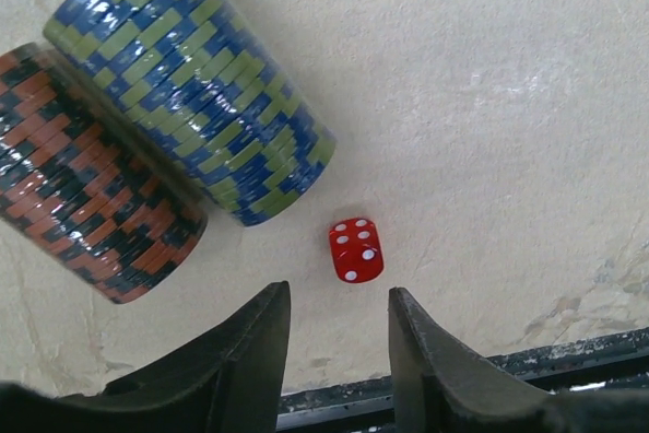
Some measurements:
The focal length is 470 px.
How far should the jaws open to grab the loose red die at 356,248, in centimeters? 1.8 centimeters
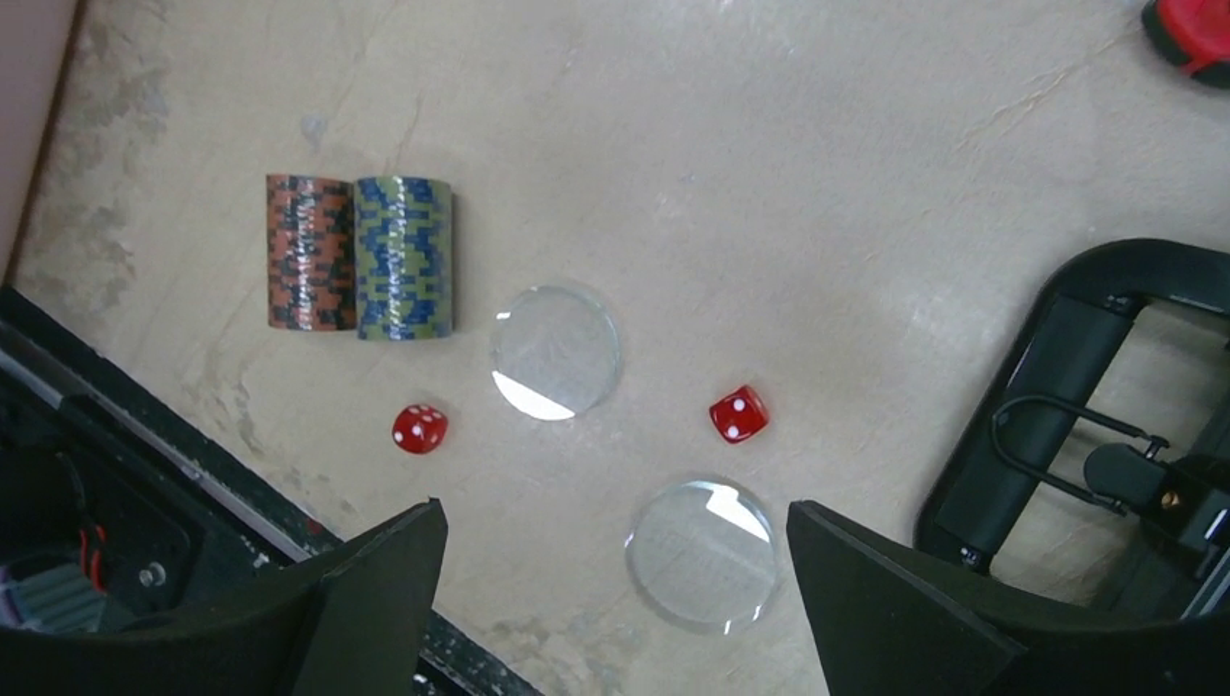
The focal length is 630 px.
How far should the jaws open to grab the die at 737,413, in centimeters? 2.0 centimeters
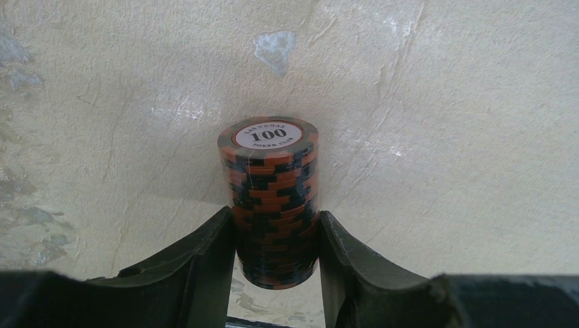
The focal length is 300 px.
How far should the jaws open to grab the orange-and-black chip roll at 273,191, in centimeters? 3.5 centimeters
